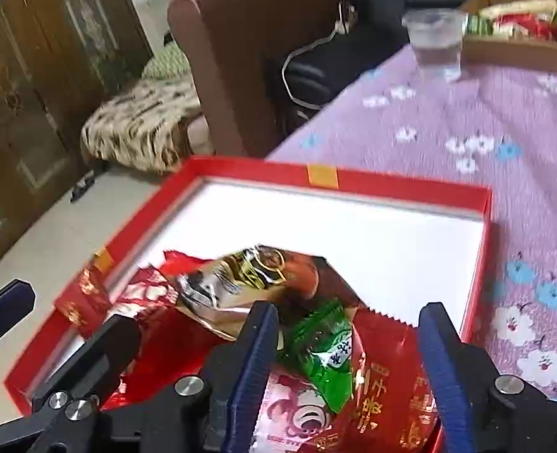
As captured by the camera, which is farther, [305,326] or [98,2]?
[98,2]

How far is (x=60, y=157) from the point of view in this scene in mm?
2672

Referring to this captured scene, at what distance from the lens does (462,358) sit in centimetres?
8.3

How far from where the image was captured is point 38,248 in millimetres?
2195

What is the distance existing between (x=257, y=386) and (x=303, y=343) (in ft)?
0.309

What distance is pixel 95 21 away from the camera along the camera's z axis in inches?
101.63

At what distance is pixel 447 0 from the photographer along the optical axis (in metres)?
1.205

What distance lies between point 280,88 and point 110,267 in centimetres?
118.5

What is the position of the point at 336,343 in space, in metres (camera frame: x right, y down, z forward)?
(0.026, 0.054, 0.174)

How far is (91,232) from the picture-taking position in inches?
80.57

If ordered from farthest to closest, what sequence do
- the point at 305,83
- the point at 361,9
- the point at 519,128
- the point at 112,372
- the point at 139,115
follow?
the point at 139,115 > the point at 361,9 > the point at 305,83 > the point at 519,128 > the point at 112,372

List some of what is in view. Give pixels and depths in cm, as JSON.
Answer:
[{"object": "white floor", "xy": [367, 224], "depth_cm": 26.4}, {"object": "green packet", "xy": [328, 345], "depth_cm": 17.4}]

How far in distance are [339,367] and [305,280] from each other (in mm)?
48

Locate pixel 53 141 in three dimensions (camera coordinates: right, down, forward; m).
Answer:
(-1.768, -0.619, 2.597)

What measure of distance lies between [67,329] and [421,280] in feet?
0.838

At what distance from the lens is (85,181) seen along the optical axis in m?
2.616

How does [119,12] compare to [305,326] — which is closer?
[305,326]

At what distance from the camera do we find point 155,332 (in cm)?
18.9
